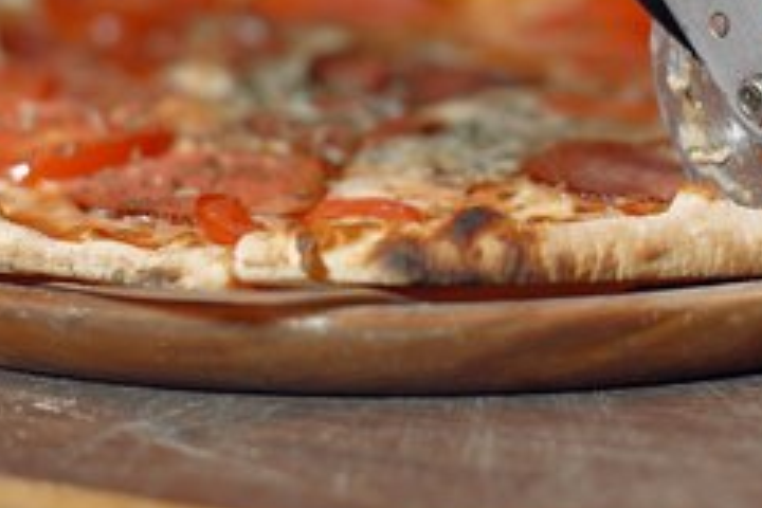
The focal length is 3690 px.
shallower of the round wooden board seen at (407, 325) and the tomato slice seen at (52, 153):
the round wooden board
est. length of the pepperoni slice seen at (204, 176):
5 cm
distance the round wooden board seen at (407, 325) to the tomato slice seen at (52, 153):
14 cm
